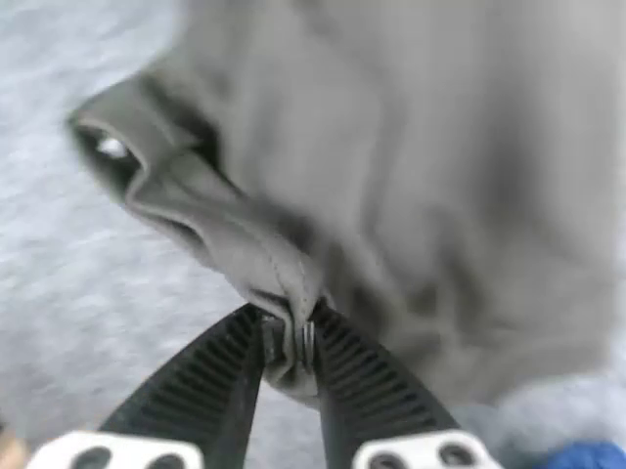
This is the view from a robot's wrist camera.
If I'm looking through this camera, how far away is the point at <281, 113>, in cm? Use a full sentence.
Measured from the camera, the point at <281, 113> is 14.1 cm away.
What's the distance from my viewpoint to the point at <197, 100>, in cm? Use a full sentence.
Measured from the camera, the point at <197, 100> is 13.5 cm away.
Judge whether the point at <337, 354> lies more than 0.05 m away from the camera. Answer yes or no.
yes
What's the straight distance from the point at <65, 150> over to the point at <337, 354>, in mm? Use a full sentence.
The vector from the point at <65, 150> to the point at <337, 354> has a length of 105 mm.
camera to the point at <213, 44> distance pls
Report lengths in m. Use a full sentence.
Measured from the camera, the point at <213, 44> is 0.131 m away.
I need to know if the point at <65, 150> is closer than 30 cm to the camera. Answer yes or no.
yes
